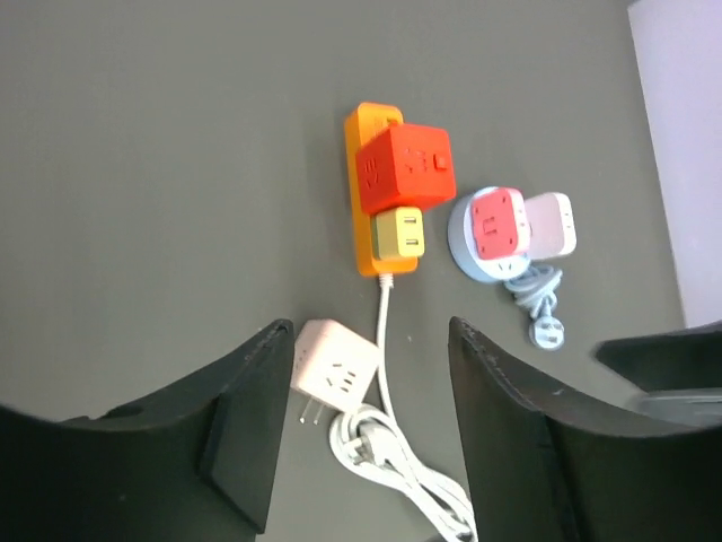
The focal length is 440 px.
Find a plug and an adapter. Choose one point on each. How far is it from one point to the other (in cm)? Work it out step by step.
Plug: at (397, 228), depth ≈ 35.1 cm
Adapter: at (549, 217), depth ≈ 44.7 cm
Difference in the image plane ≈ 16.3 cm
Depth difference = 44.7 − 35.1 = 9.6 cm
Distance = √(difference in the image plane² + depth difference²) = √(16.3² + 9.6²) = 18.9 cm
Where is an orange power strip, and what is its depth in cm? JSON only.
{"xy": [369, 119], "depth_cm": 40.4}
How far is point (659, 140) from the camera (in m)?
0.716
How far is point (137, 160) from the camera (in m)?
0.336
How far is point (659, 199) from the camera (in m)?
0.681
